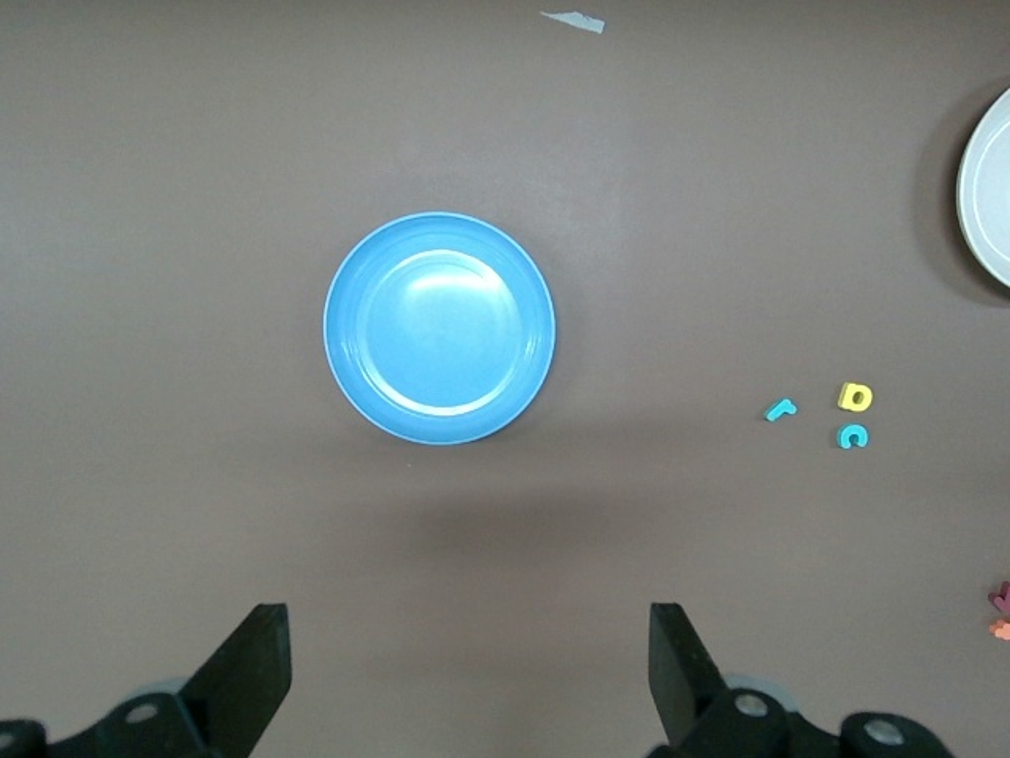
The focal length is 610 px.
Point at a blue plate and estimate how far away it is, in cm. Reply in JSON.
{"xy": [441, 329], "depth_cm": 54.0}
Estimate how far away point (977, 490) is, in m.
0.56
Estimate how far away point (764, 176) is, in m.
0.53
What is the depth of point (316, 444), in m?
0.56
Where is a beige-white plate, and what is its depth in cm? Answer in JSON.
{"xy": [985, 191], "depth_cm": 52.4}
